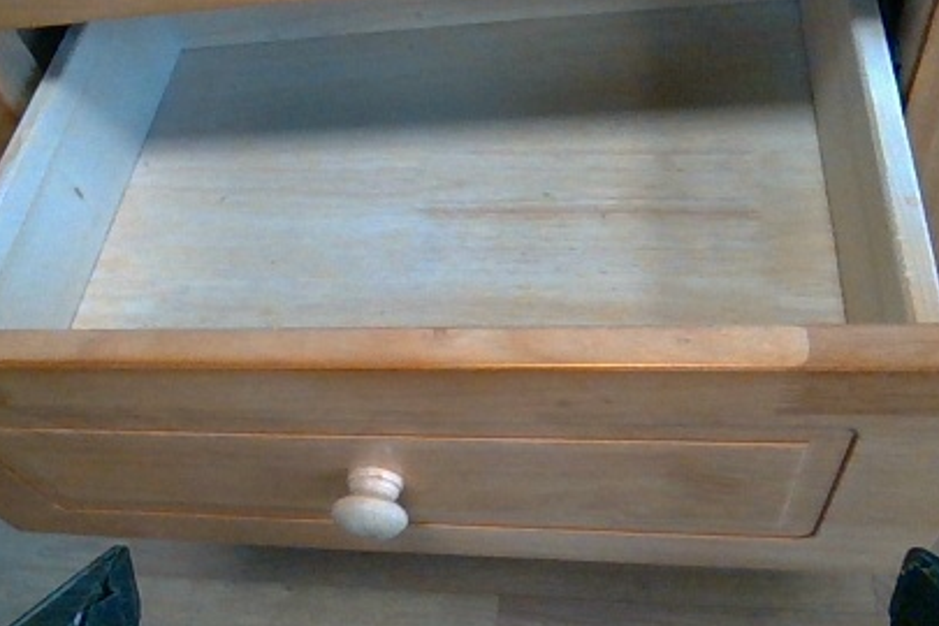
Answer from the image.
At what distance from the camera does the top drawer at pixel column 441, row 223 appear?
Maybe 41.2 cm.
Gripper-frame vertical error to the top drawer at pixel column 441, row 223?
Move the gripper 8.3 cm down.
